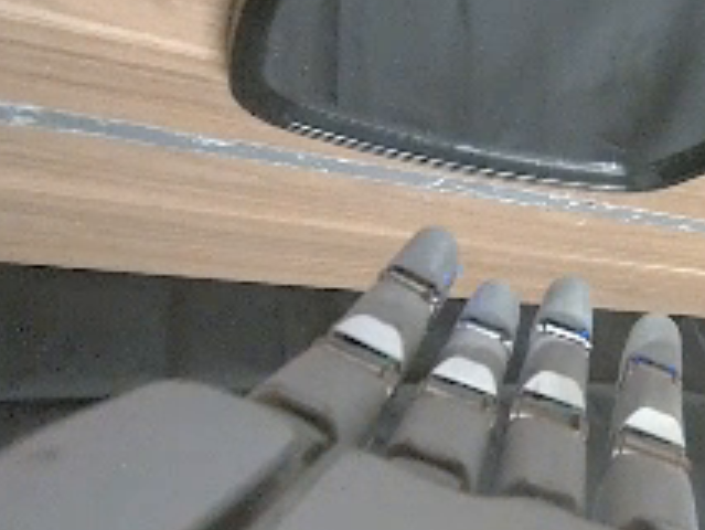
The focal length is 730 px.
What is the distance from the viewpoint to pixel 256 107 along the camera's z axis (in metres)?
0.269

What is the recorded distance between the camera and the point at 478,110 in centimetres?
26.7

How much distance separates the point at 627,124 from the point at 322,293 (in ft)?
1.215

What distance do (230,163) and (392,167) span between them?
0.219 ft

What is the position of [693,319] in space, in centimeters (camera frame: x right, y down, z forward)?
(34.7, 4.9, 70.1)

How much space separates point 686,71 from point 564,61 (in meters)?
0.039

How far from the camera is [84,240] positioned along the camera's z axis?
49.6 centimetres

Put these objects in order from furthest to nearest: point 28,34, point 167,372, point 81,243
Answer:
1. point 167,372
2. point 81,243
3. point 28,34

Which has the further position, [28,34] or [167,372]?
[167,372]

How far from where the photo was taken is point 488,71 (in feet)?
0.782

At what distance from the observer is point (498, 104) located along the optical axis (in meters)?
0.260

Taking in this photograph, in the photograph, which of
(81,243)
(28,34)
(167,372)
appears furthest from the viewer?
(167,372)

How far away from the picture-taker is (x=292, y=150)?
12.95 inches

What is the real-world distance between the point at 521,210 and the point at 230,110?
157 mm

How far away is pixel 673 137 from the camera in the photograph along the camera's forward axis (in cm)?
26.3

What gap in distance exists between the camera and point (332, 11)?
0.214 meters

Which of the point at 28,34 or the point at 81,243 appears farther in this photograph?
the point at 81,243

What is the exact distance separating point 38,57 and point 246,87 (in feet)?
0.203

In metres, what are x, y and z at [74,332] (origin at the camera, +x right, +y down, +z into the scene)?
(-0.168, 0.044, 0.568)

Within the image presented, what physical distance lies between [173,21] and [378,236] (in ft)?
0.756

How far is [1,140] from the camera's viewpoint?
344 millimetres

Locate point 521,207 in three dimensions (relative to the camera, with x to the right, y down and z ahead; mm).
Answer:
(88, -29, 382)
